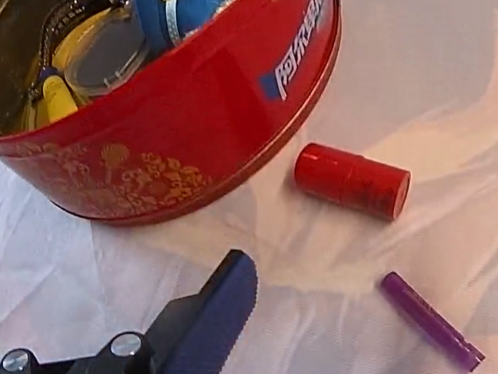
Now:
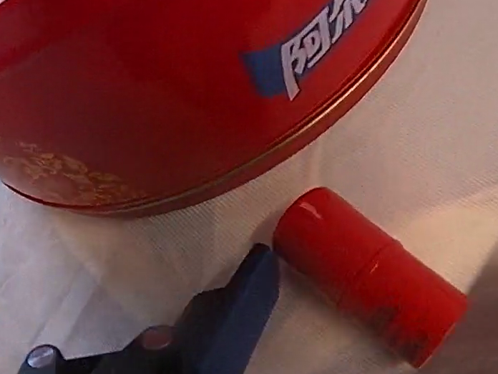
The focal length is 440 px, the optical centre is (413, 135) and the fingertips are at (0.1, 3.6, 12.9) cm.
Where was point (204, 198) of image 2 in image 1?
[243, 179]
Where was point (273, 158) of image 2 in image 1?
[280, 140]
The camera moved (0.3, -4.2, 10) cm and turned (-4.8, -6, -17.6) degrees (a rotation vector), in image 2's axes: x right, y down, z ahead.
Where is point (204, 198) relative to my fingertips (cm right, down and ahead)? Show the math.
In image 1: (243, 179)
Lens distortion: too large to triangulate
Depth ≈ 13.7 cm
Right of the camera ≈ -7.1 cm
Down from the camera ≈ 2.2 cm
Offset = (right, down, depth) - fingertips = (-7.1, 2.2, 13.7) - (0.1, 3.6, 12.9) = (-7.2, -1.4, 0.8) cm
Would the fingertips close on that exact spot? no
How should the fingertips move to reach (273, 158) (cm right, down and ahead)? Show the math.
In image 1: (280, 140)
Lens distortion: small
With the camera's turn undone = (280, 140) rotated by (4.8, 6, 17.6) degrees = (338, 71)
Parallax in y = 71 - 158 = -87 px
Pixels from centre = 71 - 135 = -64 px
Depth = (focal length * move down - pixels from centre * move ahead) / parallax = (440 * (-4.2) - (-64) * 10) / (-87) = (-1848 - (-640)) / (-87) = -1208 / (-87) = 13.9 cm
Right of the camera ≈ -4.6 cm
Down from the camera ≈ 0.8 cm
Offset = (right, down, depth) - fingertips = (-4.6, 0.8, 13.9) - (0.1, 3.6, 12.9) = (-4.7, -2.8, 1.0) cm
Would the fingertips close on that exact spot? no
